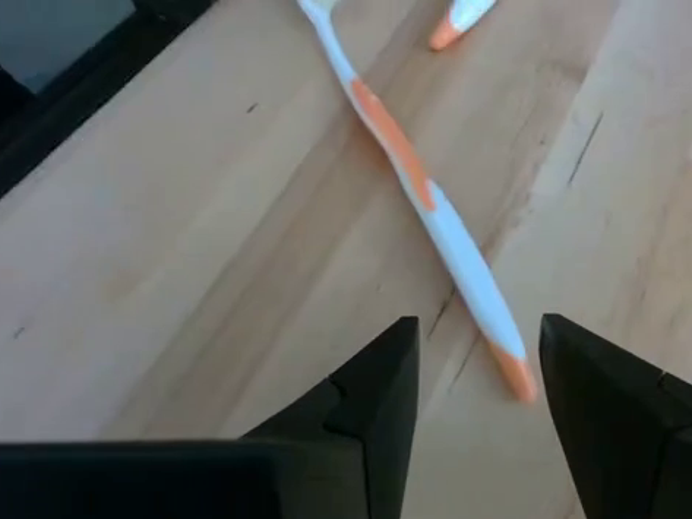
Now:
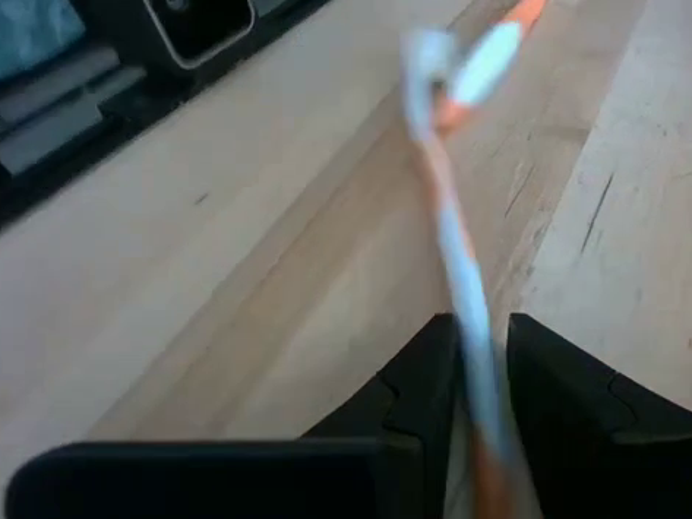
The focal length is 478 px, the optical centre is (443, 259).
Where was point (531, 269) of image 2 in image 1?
[529, 195]
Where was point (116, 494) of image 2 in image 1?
on the gripper
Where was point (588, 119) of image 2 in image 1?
[588, 56]
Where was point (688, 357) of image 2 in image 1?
[635, 271]
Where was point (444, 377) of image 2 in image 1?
on the gripper
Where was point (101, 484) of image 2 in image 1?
on the gripper
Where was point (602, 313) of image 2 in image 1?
[578, 234]
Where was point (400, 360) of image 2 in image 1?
on the gripper
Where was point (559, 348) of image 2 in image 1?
on the gripper
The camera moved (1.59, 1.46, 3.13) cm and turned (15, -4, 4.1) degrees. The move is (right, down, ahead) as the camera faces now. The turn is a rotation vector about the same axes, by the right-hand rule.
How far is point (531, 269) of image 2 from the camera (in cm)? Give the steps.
Match in image 1: (529, 195)
Lens distortion: small
Corrected for the turn = (529, 195) rotated by (-15, 4, -4.1) degrees = (563, 313)
Disparity in y = 313 − 269 = 44 px
Pixels from centre = 313 − 259 = 54 px
Depth = (focal length × move down − pixels from centre × move ahead) ÷ disparity = (478 × 1.46 − 54 × 3.13) ÷ 44 = (697.88 − 169.02) ÷ 44 = 528.86 ÷ 44 = 12.0 cm
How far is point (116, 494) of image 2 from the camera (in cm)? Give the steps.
Match in image 1: it moves with the camera, so can't triangulate
Depth by eye ≈ 3.6 cm
